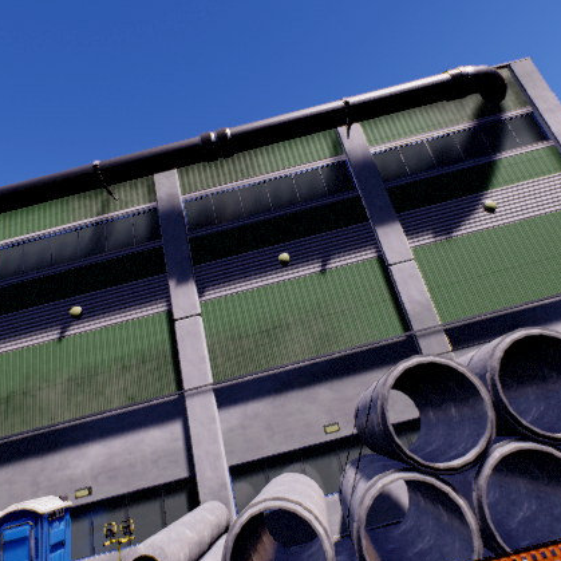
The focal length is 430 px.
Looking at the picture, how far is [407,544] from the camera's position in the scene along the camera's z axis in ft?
34.8

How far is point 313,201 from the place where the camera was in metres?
16.9

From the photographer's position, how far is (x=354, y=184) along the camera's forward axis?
673 inches

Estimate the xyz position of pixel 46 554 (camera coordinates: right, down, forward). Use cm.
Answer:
(-628, 726, 1197)

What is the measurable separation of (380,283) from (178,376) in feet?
25.8

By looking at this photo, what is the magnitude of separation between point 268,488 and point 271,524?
12.1ft

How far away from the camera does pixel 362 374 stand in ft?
48.2

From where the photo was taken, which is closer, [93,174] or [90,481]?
[90,481]

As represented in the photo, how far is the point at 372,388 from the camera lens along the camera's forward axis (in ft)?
33.1

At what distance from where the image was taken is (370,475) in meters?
8.60

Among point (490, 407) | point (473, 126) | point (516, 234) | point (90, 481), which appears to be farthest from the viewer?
point (473, 126)

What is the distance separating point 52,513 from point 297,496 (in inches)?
318

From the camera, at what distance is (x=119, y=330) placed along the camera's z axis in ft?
51.8

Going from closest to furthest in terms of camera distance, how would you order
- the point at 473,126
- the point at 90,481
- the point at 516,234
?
1. the point at 90,481
2. the point at 516,234
3. the point at 473,126

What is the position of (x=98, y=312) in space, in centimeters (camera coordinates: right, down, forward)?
(-686, 114, 1607)

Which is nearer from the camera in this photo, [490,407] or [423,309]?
[490,407]

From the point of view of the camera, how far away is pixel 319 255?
53.0ft

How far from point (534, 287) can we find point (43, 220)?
19117mm

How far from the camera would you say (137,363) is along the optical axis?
15364 mm

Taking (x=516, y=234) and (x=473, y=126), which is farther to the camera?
(x=473, y=126)

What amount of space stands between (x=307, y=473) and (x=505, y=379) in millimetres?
6543

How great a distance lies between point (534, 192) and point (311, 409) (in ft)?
38.2

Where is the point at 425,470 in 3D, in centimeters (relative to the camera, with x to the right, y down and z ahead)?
(252, 329, 790)
